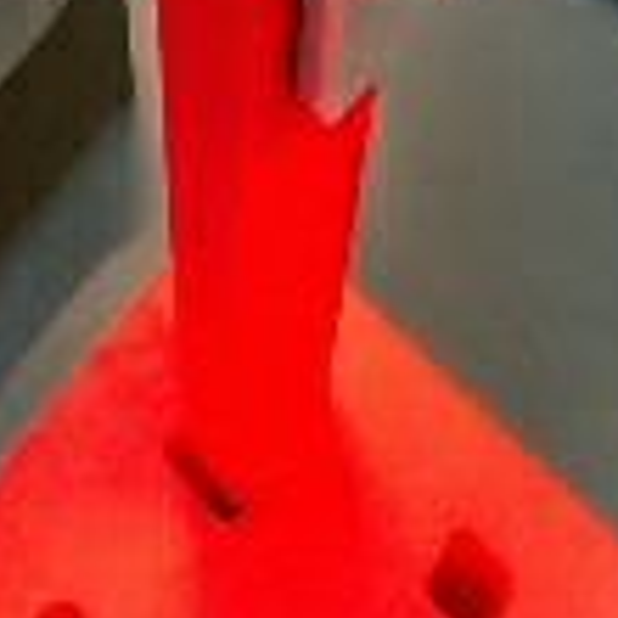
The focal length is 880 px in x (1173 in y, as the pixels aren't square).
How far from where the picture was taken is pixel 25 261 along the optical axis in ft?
1.042

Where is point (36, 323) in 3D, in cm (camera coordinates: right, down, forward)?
(-9.7, 0.4, 30.8)

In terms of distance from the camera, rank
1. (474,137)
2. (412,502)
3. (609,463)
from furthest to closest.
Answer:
(474,137) > (609,463) > (412,502)

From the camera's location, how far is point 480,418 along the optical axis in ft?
0.838

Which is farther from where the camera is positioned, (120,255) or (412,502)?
(120,255)

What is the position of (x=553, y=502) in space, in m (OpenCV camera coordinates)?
(0.065, 0.039, 0.248)

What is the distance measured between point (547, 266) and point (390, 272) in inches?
2.33

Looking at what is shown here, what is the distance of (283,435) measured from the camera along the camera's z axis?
23.5 cm

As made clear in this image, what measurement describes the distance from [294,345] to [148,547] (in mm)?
62

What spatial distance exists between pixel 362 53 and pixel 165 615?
133mm

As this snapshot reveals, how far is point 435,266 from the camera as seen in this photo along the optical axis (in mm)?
332

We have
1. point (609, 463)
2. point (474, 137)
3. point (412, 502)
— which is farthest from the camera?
point (474, 137)

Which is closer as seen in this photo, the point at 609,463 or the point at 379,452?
the point at 379,452

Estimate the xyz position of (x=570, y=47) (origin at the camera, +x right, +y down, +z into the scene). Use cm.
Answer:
(11.1, -8.4, 37.9)

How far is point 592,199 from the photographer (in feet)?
1.147

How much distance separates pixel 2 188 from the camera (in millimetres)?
303

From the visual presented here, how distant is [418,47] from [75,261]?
0.159 m

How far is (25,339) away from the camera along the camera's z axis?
0.305 m

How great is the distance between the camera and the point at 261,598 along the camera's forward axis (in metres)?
0.230

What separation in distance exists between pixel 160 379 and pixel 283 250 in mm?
88

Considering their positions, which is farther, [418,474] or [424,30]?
[424,30]

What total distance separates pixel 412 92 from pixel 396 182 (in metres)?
0.036

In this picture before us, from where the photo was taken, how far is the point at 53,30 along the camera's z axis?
0.289 meters
